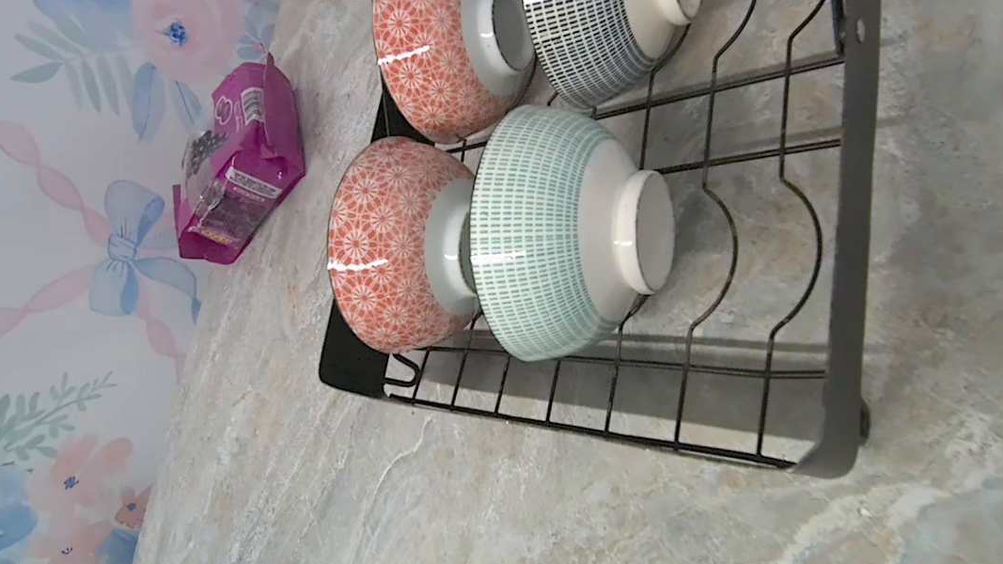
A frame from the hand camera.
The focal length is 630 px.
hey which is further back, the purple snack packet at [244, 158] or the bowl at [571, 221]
Ranking the purple snack packet at [244, 158] and the bowl at [571, 221] by depth, the farther comes out as the purple snack packet.
